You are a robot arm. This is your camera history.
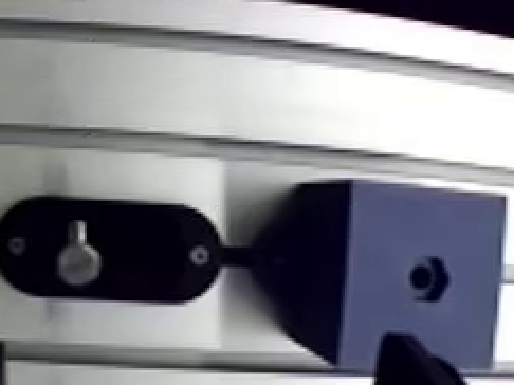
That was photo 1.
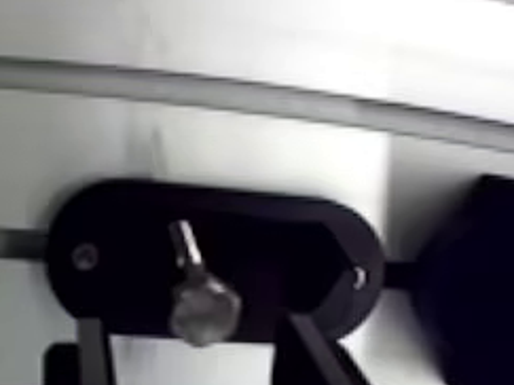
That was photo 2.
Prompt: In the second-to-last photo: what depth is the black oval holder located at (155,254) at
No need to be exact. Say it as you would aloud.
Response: Thirty-six centimetres.

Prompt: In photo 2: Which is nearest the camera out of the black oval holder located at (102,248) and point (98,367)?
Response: Point (98,367).

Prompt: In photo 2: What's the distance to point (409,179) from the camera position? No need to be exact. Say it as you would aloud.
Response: Twenty-six centimetres.

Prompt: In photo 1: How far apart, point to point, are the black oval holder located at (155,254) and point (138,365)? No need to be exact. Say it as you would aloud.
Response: Six centimetres.

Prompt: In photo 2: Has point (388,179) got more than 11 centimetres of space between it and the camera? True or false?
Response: True.

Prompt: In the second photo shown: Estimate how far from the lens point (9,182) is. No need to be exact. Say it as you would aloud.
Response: Twenty-three centimetres.

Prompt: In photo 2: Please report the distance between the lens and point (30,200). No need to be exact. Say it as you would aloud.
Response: Twenty-three centimetres.

